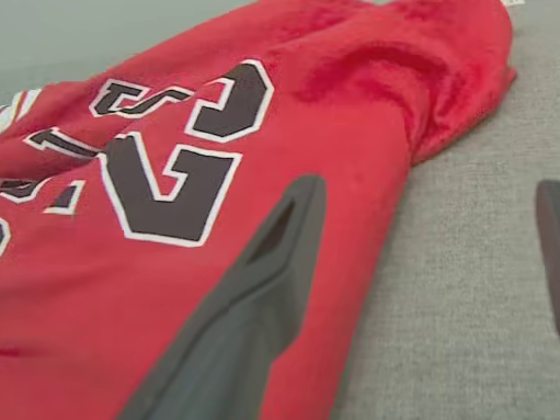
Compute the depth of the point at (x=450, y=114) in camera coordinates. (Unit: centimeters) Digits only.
23.4
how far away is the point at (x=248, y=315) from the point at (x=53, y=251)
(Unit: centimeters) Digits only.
17.7
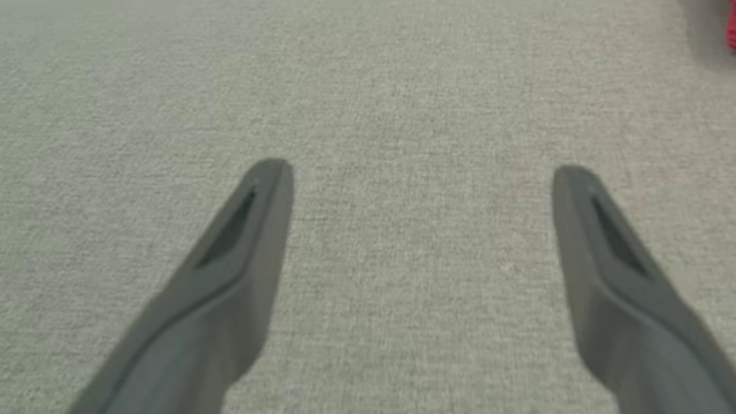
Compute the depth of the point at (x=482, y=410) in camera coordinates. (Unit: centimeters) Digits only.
17.2
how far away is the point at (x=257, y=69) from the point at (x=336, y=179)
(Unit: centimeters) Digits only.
10.1
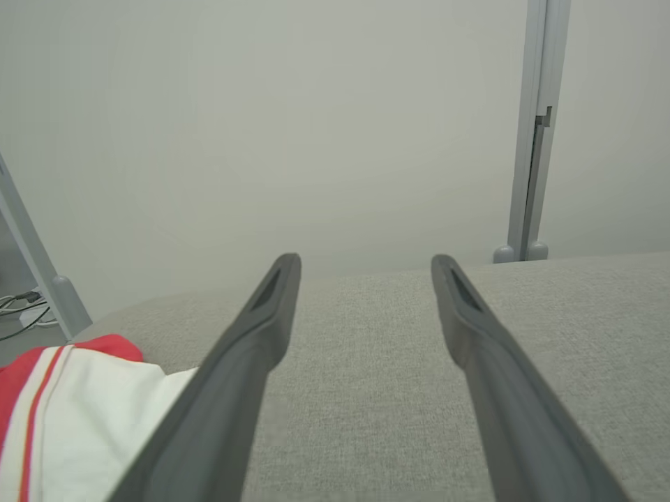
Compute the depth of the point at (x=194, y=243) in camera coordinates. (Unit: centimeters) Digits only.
71.5
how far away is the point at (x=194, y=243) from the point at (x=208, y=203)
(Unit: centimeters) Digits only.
9.6
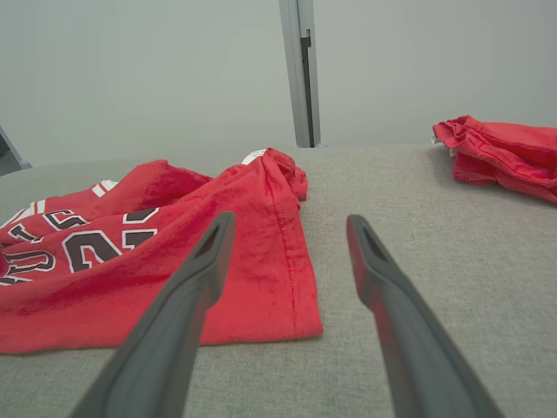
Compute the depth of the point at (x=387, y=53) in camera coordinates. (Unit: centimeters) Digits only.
55.3
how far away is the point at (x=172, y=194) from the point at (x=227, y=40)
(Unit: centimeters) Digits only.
47.4
